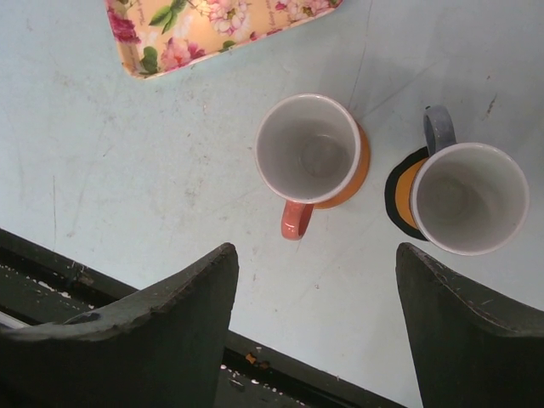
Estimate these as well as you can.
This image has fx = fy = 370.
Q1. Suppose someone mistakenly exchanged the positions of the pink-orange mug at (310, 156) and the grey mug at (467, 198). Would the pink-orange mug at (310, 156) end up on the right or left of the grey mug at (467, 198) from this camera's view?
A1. Right

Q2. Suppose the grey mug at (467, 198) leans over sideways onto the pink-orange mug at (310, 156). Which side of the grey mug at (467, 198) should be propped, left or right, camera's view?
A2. Left

